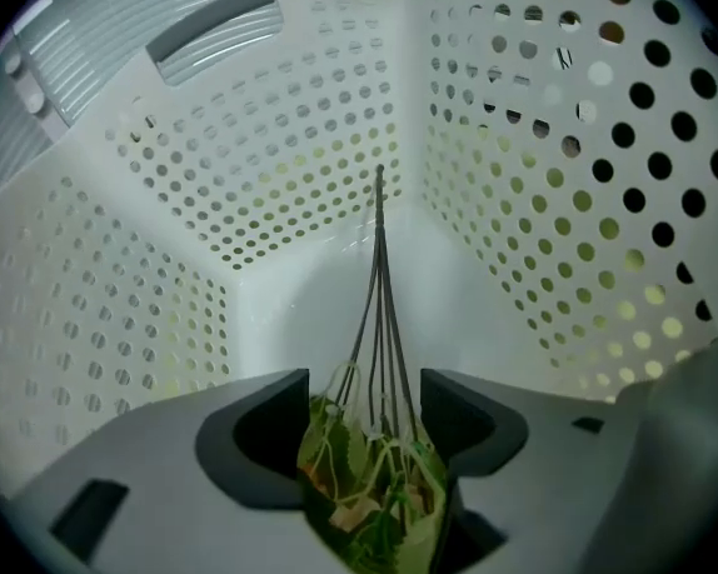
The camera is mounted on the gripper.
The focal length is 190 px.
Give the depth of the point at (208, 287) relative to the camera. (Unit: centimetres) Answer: I'd say 15.1 centimetres.
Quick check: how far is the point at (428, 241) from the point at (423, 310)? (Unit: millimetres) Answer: I'd say 65 millimetres.
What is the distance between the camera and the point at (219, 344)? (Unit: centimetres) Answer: Somewhere near 13.8 centimetres.
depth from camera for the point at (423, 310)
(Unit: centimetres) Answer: It's 15.1 centimetres away.
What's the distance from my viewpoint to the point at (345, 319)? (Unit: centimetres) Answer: Approximately 15.9 centimetres.
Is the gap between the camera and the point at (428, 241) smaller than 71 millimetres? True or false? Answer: false
